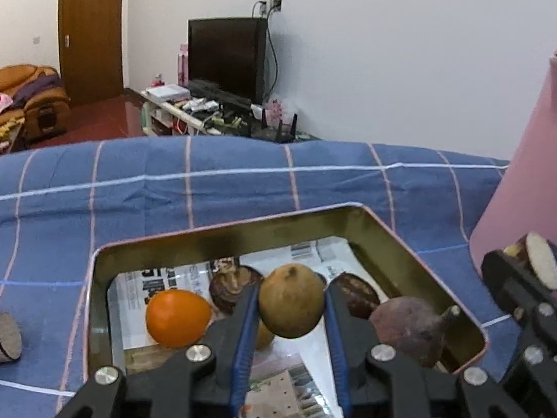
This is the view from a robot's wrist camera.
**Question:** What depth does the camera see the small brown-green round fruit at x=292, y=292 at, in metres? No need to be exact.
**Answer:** 0.11 m

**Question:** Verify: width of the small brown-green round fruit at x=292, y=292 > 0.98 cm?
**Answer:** yes

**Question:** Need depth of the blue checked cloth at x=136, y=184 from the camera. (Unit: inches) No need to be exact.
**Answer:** 9 in

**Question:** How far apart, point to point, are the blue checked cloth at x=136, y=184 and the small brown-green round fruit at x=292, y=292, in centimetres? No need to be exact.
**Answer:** 19 cm

